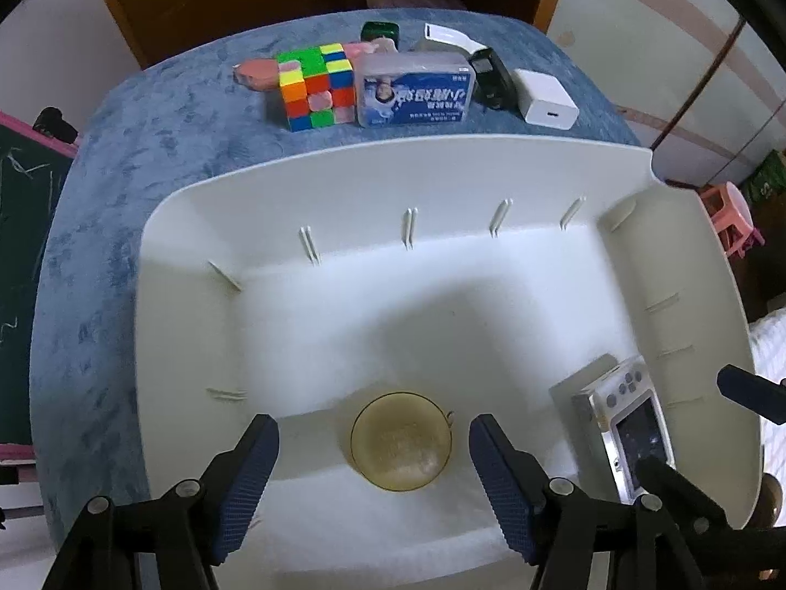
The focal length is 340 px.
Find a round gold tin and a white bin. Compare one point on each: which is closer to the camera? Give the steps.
Round gold tin: pixel (401, 441), depth ~ 16.3 cm
White bin: pixel (315, 186), depth ~ 14.1 cm
Depths: 14.1 < 16.3
Closer: white bin
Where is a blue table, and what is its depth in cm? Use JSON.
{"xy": [162, 132], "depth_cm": 24.3}
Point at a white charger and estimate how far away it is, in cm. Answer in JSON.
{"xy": [545, 100], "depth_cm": 20.9}
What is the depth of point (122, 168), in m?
0.235
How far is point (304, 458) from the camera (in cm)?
17.5
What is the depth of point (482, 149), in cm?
13.1
